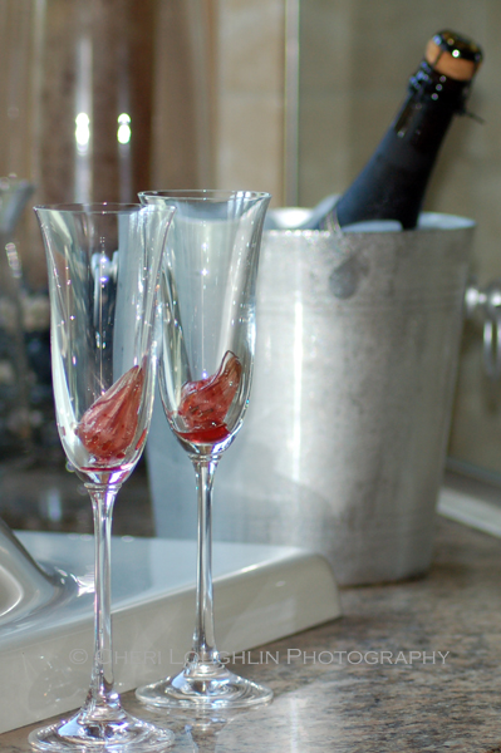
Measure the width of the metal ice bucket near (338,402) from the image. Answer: 208 mm.
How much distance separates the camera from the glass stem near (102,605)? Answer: 668 mm.
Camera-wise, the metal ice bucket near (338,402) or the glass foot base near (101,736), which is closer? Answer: The glass foot base.
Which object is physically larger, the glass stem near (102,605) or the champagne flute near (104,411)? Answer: The champagne flute.
